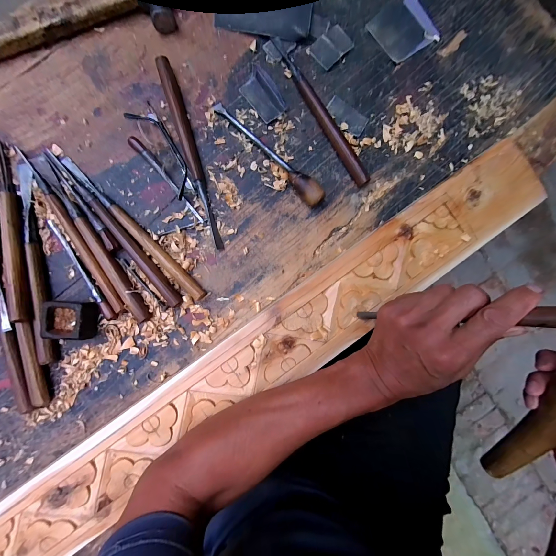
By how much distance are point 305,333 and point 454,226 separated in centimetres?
23.5

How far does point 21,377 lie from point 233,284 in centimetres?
27.7

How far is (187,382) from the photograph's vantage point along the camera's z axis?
30.6 centimetres

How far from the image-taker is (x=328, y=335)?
31.5 centimetres

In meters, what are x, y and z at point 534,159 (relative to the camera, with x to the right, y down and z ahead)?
(0.369, -0.171, 0.368)

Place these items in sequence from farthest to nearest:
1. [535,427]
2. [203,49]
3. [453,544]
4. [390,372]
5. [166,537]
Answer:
[453,544]
[203,49]
[535,427]
[390,372]
[166,537]

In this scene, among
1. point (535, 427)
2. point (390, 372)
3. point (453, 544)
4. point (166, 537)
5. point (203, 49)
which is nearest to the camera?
point (166, 537)

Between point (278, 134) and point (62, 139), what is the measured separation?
0.281 metres

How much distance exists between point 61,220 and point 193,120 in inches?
8.36

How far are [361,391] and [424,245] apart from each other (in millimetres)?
197

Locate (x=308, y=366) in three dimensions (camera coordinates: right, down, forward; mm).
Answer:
(37, 109, 315)

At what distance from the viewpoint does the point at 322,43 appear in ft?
1.160

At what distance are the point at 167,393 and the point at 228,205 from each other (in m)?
0.247

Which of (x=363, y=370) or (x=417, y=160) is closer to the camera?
(x=363, y=370)

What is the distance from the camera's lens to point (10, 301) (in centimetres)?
30.0

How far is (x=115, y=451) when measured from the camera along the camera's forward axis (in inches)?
11.71

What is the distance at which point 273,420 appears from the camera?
25.6 cm

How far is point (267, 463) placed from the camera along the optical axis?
246mm

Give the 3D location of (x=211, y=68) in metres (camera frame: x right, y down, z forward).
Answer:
(-0.090, -0.285, 0.346)

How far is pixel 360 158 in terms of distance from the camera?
35.3 cm

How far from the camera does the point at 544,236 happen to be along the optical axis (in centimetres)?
87.7

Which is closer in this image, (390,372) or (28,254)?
(390,372)

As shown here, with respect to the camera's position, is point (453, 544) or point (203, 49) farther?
point (453, 544)
